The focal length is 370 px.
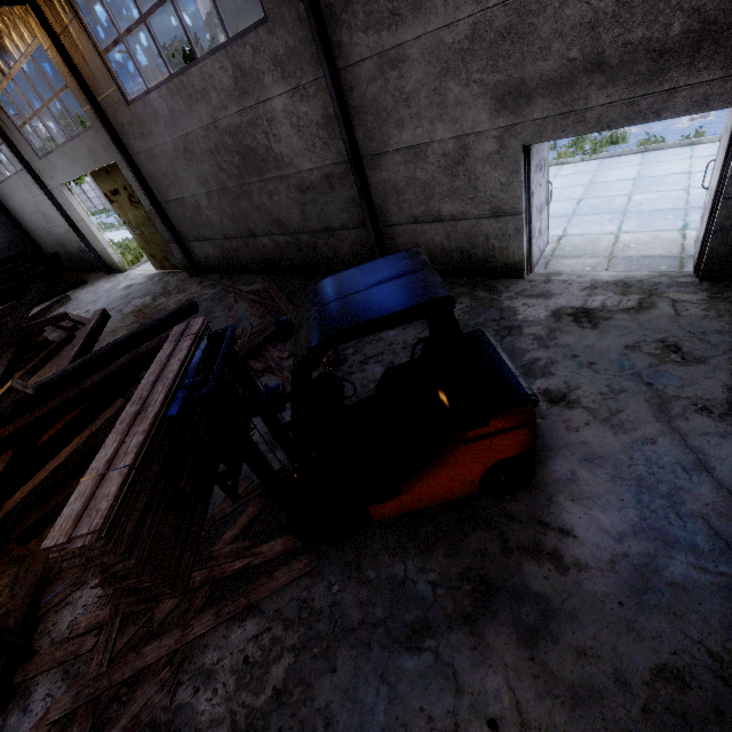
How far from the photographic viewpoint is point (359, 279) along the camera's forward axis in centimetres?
307

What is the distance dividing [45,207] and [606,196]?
73.3 feet

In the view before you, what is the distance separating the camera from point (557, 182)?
10180 mm

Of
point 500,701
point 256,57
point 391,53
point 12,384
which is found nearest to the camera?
point 500,701

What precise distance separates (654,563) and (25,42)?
17.1 meters

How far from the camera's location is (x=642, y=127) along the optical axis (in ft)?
38.3

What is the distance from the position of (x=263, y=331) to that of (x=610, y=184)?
911 centimetres

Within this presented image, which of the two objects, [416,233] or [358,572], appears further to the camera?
[416,233]

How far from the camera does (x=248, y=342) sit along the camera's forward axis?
24.2 feet

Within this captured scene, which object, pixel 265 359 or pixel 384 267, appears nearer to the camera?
pixel 384 267

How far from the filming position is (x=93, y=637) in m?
3.81

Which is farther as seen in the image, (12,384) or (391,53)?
(391,53)

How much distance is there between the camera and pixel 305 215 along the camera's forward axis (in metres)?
8.61

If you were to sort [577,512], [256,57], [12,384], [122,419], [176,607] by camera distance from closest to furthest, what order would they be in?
[122,419]
[577,512]
[176,607]
[12,384]
[256,57]

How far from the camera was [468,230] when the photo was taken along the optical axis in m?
6.71

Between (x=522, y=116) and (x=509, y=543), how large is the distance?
556 centimetres

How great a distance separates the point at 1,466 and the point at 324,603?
196 inches

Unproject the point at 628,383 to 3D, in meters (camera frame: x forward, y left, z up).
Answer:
(4.35, -3.12, -0.21)

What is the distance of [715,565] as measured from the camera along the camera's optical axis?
285cm

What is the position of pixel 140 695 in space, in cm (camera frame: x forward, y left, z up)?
(326, 201, -294)

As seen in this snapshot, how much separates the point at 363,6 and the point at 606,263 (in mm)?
5653

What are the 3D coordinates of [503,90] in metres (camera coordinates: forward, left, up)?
(5.11, -1.93, 3.84)

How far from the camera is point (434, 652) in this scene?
2939 mm
